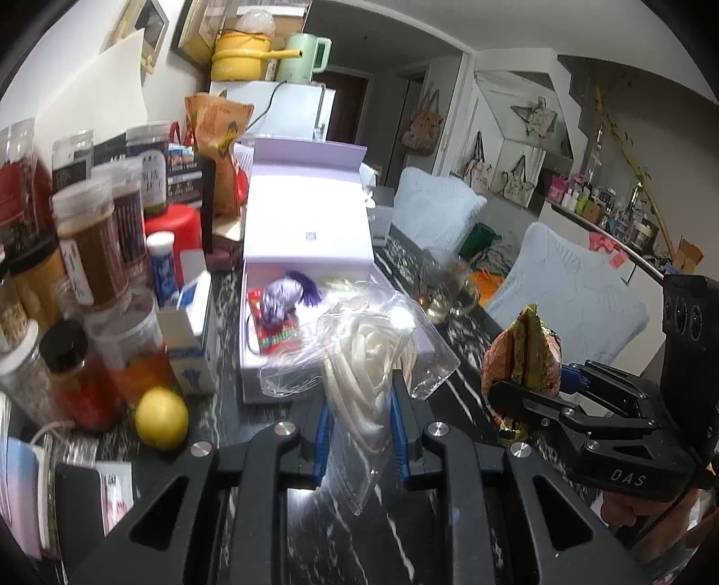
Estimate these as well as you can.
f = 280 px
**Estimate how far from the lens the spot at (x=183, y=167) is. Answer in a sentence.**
Its depth is about 32.2 centimetres.

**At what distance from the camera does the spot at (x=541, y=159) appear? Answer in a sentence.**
It's about 204.8 centimetres away.

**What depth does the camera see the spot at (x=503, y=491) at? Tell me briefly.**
Maybe 5.8 centimetres.

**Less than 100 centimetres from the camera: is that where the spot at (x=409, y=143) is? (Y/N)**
N.

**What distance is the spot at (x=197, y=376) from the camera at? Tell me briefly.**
Maybe 24.4 centimetres.

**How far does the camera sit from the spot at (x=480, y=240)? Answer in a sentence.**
I'd say 205.6 centimetres.

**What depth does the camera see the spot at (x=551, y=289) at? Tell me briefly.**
Around 61.0 centimetres.

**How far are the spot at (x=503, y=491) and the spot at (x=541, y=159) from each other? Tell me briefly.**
About 309.4 centimetres.

